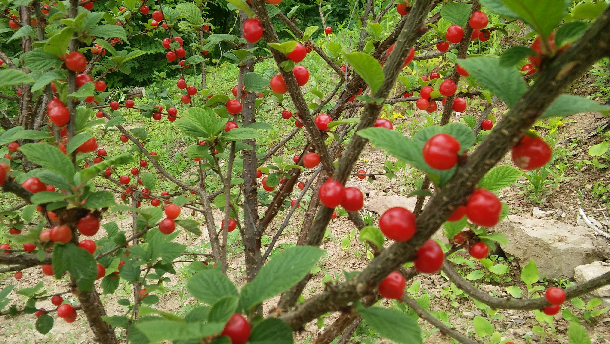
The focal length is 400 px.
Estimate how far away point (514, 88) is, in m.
0.144
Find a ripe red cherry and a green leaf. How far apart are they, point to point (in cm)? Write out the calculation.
Ripe red cherry: at (531, 153), depth ~ 13.9 cm
Green leaf: at (280, 274), depth ~ 16.4 cm
Offset across the image ~ 10.0 cm
Depth offset = 16.4 - 13.9 = 2.5 cm
Distance = sqrt(offset across the image**2 + depth offset**2) = sqrt(10.0**2 + 2.5**2) = 10.3 cm
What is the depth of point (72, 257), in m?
0.218
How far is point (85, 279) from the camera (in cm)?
22.4
